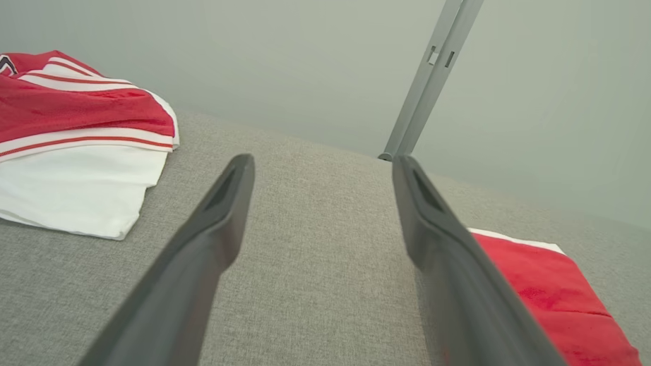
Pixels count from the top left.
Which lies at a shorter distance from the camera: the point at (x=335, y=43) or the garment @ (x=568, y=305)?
garment @ (x=568, y=305)
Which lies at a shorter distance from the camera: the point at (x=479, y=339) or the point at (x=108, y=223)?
point at (x=479, y=339)
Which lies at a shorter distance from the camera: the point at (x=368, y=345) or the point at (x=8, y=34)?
point at (x=368, y=345)
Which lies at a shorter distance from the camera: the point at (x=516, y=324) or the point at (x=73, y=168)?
point at (x=516, y=324)
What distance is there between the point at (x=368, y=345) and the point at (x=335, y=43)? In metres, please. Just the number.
0.527
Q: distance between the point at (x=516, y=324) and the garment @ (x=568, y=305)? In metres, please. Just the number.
0.256
